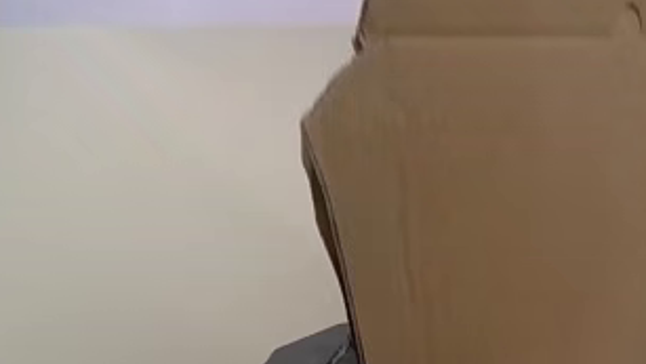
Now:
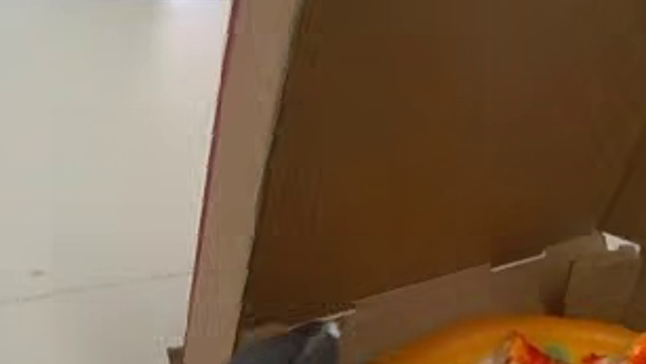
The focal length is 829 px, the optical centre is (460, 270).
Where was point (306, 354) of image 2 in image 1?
on the gripper
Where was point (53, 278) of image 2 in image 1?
out of view
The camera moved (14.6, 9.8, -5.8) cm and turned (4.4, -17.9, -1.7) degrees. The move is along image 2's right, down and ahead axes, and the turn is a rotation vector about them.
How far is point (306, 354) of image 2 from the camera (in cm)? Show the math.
In image 1: it moves with the camera, so can't triangulate
Depth by eye ≈ 8.7 cm
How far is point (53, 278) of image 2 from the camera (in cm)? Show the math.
In image 1: out of view, so can't triangulate
Depth by eye ≈ 30.7 cm
